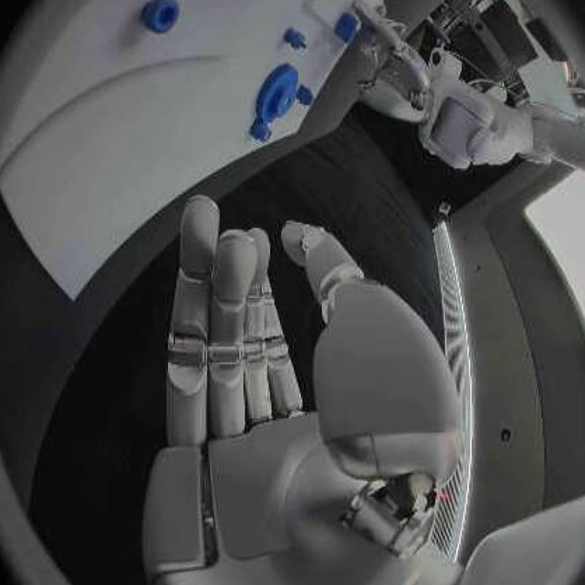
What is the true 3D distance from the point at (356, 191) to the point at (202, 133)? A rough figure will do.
1426mm
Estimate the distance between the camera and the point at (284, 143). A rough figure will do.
340mm
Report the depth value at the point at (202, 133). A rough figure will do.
134mm
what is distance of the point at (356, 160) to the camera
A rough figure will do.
1544mm
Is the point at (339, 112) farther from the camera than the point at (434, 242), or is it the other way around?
The point at (434, 242)
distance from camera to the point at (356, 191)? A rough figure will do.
1333mm
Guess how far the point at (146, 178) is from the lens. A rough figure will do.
110mm
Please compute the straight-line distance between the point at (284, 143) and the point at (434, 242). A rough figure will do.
2691mm
